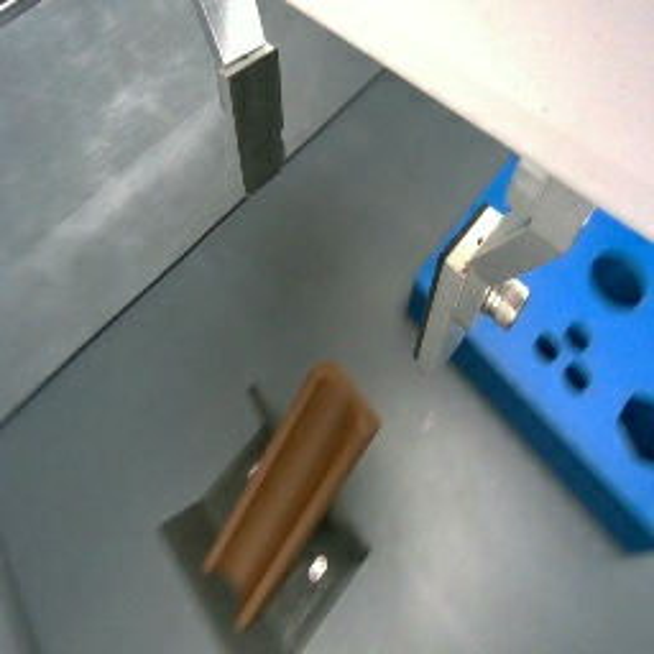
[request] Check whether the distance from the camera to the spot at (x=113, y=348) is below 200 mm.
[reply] no
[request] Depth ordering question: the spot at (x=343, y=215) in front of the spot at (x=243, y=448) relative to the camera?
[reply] no
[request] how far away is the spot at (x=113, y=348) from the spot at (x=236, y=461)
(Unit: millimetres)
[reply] 158 mm
